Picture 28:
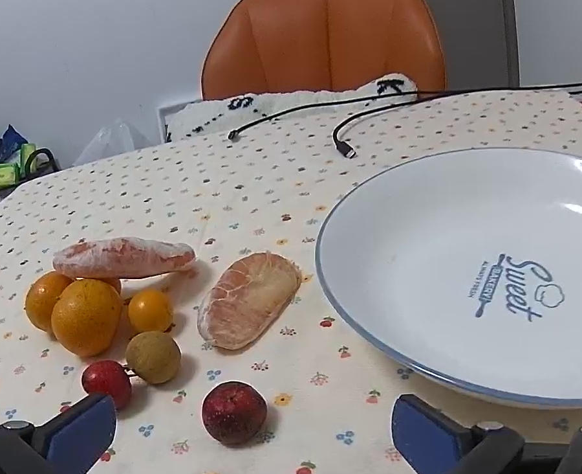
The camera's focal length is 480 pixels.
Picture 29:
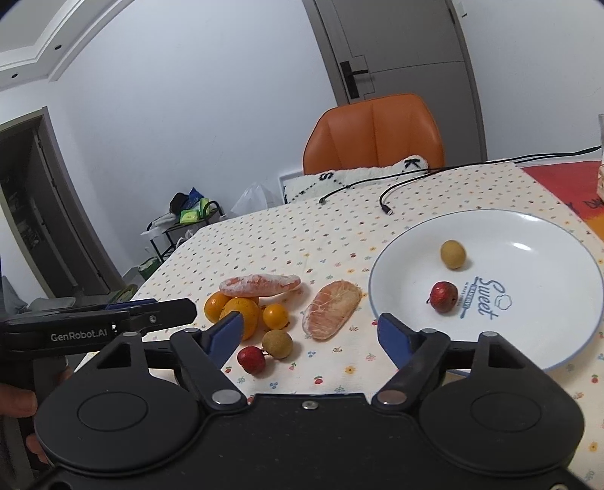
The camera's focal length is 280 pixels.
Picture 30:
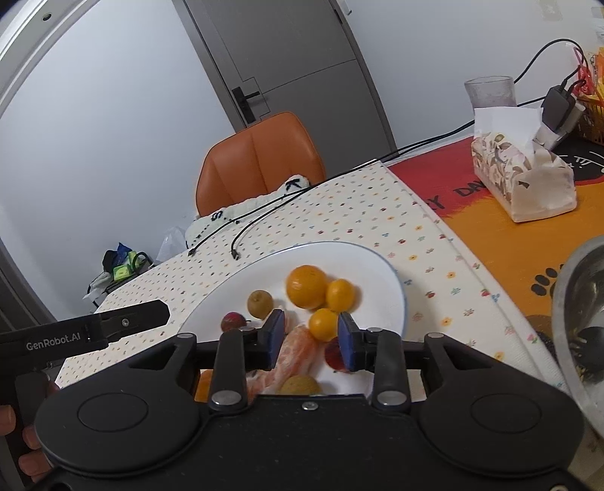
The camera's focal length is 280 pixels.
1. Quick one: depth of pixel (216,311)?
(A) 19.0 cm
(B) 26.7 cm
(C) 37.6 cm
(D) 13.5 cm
B
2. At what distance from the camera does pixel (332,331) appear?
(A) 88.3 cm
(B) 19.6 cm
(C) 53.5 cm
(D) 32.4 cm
B
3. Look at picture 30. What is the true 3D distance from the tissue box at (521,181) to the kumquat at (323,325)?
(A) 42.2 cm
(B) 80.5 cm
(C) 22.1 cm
C
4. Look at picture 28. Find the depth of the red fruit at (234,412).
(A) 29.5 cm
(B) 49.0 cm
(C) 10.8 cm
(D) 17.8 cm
D
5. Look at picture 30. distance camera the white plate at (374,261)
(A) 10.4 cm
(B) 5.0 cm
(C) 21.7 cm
C
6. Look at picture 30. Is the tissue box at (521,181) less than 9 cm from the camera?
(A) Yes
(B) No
B
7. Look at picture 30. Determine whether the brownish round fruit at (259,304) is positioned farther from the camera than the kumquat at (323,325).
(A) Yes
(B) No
A
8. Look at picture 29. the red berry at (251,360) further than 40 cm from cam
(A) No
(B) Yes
A
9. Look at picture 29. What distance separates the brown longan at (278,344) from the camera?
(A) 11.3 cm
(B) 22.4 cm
B
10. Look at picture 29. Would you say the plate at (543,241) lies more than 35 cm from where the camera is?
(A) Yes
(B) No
B
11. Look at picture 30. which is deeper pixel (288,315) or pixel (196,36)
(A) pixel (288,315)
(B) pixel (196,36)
B
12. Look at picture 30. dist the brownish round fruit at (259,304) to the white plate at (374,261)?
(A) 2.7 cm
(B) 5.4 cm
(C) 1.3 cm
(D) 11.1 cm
D
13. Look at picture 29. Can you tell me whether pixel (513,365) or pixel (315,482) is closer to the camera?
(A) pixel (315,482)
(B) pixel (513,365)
A
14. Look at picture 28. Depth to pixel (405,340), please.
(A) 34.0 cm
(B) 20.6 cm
B
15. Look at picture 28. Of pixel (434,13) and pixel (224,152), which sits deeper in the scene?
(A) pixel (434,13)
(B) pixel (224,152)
A
